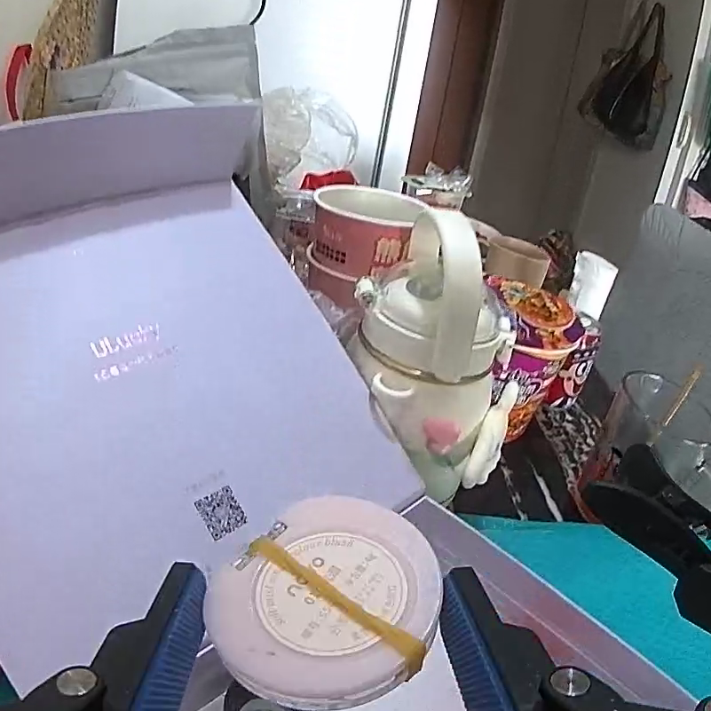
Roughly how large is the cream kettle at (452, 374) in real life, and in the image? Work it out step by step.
Real size ≈ 12.6 cm
Opposite edges: (398, 268), (497, 461)
Size in pixels = √((497 - 398)² + (461 - 268)²) = 217 px
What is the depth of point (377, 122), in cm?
77.9
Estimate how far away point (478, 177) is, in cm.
330.0
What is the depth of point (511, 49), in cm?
266.6
